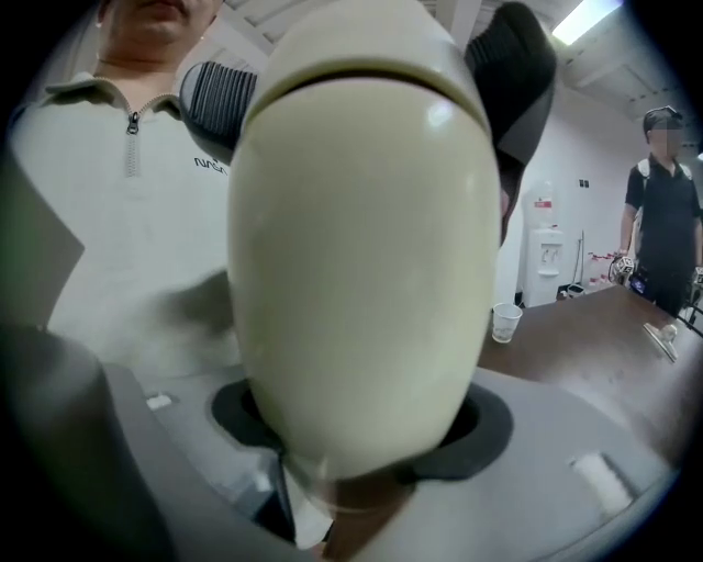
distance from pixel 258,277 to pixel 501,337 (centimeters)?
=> Roughly 52.1 cm
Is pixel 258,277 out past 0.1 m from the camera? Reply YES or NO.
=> NO
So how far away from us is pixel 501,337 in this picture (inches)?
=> Roughly 13.3 in
